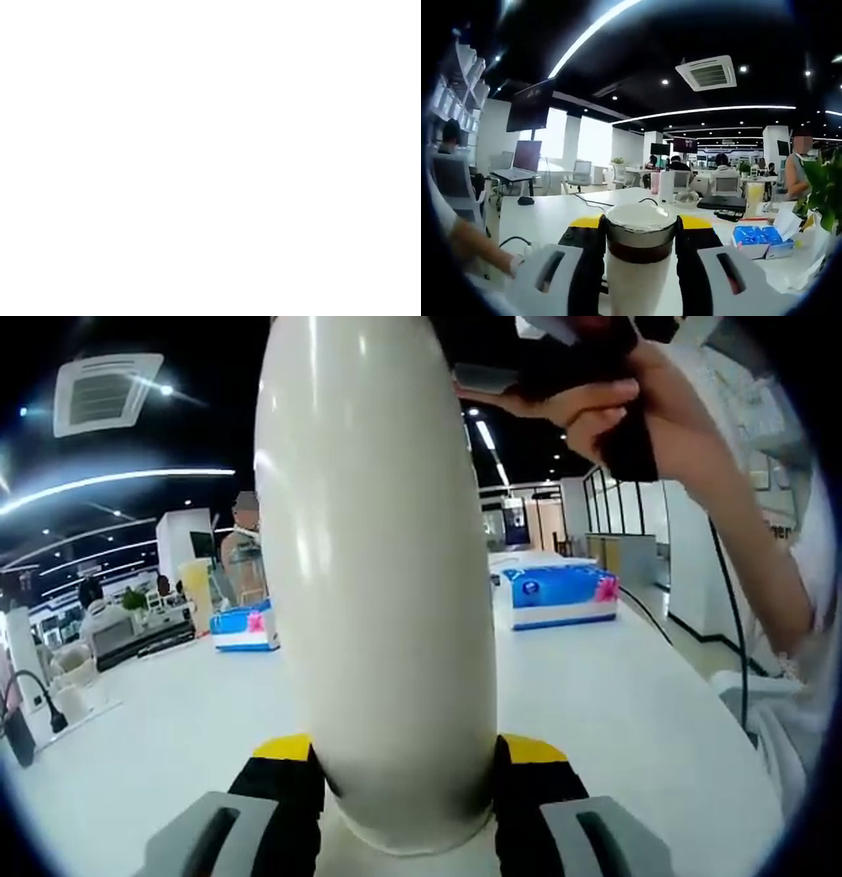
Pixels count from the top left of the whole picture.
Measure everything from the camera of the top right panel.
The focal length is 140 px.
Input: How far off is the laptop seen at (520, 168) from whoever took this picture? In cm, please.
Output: 75.8 centimetres
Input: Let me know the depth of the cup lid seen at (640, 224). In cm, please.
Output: 8.8 centimetres
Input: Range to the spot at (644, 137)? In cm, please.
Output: 675.7 centimetres
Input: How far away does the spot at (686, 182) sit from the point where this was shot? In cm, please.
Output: 216.5 centimetres
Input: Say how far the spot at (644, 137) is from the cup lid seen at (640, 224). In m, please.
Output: 6.729 metres
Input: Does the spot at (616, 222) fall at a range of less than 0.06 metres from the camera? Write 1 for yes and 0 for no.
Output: 0
